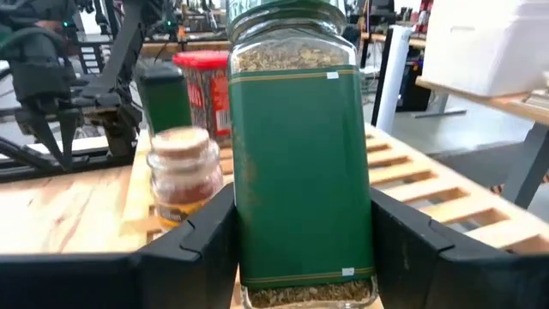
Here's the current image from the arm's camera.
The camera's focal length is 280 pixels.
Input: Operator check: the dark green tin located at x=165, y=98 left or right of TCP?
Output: left
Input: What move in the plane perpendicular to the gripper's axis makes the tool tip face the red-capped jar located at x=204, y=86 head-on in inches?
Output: 2.8 left and 1.0 up
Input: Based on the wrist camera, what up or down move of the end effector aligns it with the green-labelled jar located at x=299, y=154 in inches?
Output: 1.0 up
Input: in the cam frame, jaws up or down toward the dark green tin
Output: up
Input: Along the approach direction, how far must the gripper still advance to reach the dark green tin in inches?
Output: 3.8
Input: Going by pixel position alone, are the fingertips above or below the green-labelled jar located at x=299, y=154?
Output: below
